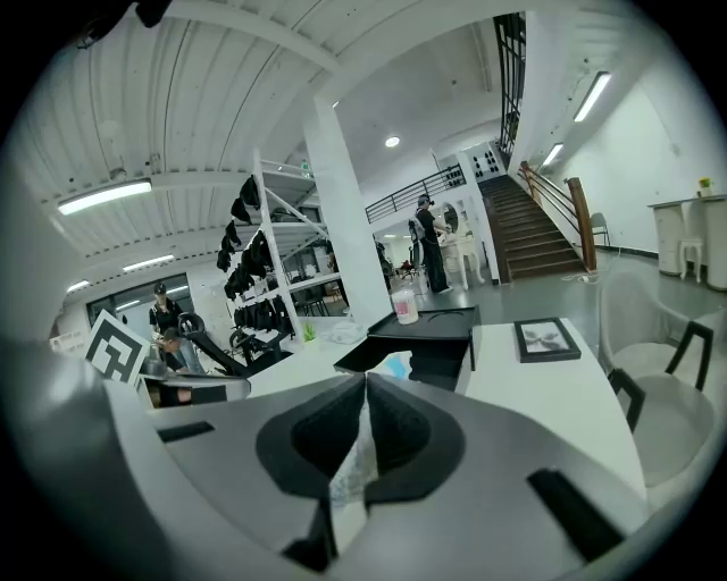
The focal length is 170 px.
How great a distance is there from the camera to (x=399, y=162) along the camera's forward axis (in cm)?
533.6

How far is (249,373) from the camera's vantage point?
1001mm

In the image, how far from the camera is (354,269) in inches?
48.56

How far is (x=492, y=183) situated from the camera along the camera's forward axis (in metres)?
3.76

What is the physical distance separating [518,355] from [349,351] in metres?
0.44

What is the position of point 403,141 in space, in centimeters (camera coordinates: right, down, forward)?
(132.4, -526.1, 486.2)

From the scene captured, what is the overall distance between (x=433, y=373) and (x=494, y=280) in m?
2.67

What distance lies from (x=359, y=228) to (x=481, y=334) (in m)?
1.08

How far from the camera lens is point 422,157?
491.1 centimetres

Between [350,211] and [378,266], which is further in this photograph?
[378,266]

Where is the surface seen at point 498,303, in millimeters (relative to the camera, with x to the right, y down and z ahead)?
(1529, 157, 1705)

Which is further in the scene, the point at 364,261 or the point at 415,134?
the point at 415,134

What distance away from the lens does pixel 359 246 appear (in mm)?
1218

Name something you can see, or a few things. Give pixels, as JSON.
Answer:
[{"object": "thin clear plastic packet", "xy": [354, 460]}]

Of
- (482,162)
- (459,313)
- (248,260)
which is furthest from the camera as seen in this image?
(482,162)

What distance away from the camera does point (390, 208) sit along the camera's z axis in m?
6.09

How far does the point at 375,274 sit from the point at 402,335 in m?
0.95

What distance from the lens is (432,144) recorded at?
4.55 m
